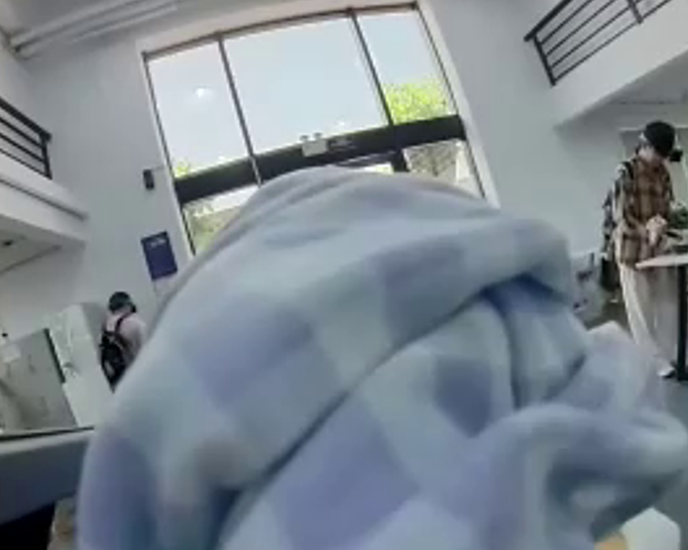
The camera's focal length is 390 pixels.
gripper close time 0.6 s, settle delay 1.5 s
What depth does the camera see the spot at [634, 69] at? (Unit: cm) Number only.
316
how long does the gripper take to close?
0.6 s
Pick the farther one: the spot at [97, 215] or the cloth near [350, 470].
spot at [97, 215]
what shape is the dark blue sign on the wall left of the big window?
rectangular
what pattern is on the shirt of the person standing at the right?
plaid
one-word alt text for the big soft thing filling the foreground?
Fabric
